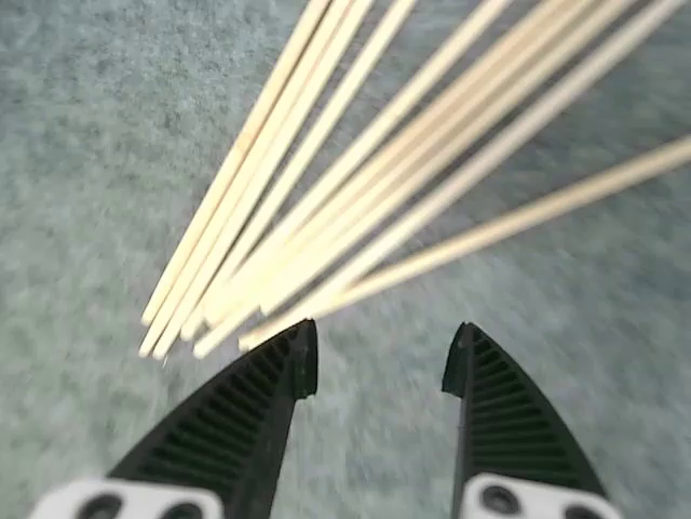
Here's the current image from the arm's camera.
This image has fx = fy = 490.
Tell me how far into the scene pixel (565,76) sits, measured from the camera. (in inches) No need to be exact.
Estimated at 7 inches.

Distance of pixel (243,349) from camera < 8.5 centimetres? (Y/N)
N

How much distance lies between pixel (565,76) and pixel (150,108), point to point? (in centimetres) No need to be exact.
That's roughly 15 centimetres.

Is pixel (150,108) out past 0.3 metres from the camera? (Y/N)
N

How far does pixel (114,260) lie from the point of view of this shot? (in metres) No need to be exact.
About 0.20 metres from the camera.

